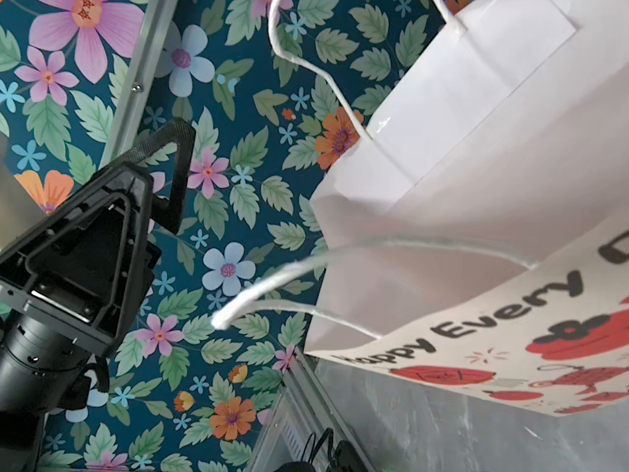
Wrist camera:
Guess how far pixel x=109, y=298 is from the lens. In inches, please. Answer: About 8.1 inches.
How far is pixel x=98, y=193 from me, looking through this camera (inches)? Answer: About 7.6 inches.
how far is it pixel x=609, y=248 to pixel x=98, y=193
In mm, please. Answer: About 202 millimetres.
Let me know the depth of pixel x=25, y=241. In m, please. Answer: About 0.188 metres.
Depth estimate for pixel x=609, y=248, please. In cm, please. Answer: About 12.8 centimetres.
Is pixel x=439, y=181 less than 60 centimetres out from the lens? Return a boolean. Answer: True
